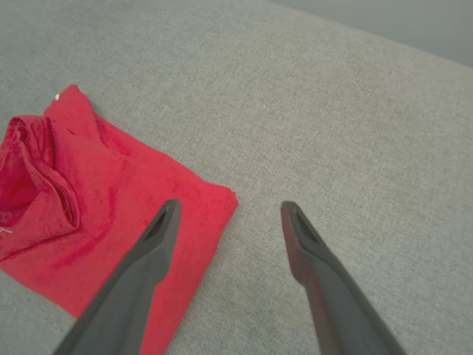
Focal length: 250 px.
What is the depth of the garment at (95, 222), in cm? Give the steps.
Actual span ≈ 15.5 cm
Edge pixels: (49, 299), (144, 144)
Apparent span = √((144 - 49)² + (299 - 144)²) = 182 px
Depth = focal length · actual span / apparent span = 250 · 15.5 / 182 = 21.3 cm
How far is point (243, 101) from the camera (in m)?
0.26
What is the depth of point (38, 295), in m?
0.22
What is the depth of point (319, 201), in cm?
21.3
